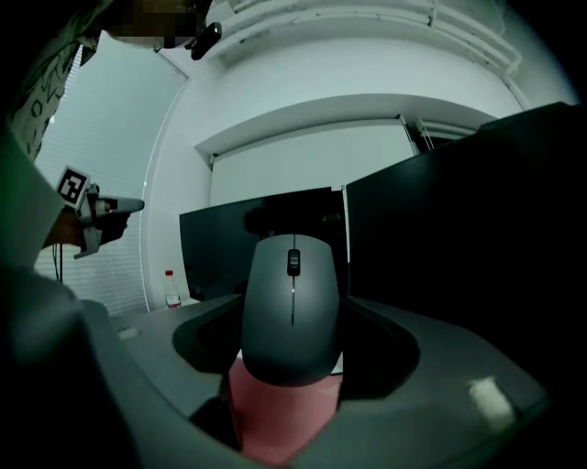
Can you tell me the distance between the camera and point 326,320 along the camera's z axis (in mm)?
69

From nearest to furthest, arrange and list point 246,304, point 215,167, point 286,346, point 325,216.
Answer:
point 286,346 < point 246,304 < point 325,216 < point 215,167

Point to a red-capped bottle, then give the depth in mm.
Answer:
(169,289), 427 mm

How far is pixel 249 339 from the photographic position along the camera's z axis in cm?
6.5

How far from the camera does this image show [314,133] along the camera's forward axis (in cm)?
67.2

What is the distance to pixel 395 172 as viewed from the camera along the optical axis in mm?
148

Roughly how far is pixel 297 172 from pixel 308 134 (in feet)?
0.82

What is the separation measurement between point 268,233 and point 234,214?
0.12 meters

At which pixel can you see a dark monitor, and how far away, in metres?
(229, 245), 0.397 metres

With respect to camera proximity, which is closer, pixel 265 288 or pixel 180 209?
pixel 265 288

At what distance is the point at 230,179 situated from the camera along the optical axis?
2.654 feet

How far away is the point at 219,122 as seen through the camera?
703 mm

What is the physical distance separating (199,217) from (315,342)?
1.710ft

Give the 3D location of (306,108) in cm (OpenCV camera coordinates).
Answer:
(6.8, -63.7, 57.6)

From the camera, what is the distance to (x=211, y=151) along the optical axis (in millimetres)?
842

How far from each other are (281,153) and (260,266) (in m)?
0.79

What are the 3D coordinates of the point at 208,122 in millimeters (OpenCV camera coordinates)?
(-608, -783, 745)

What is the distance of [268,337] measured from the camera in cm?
6.2

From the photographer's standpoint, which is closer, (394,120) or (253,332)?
(253,332)

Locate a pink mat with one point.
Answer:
(281, 415)

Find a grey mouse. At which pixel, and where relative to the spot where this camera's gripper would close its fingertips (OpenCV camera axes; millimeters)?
(292, 301), offset (6, -15, -36)
